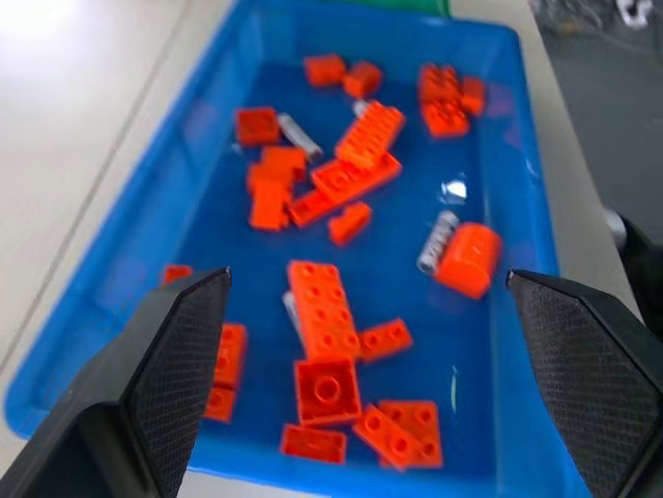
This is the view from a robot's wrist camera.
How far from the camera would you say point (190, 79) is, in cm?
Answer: 26.9 centimeters
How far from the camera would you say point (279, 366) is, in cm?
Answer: 22.7 centimeters
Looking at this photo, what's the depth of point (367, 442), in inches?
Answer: 7.8 inches
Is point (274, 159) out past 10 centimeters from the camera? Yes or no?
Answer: Yes
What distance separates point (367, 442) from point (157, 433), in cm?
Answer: 15.6 centimeters
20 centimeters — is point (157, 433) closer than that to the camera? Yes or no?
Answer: Yes
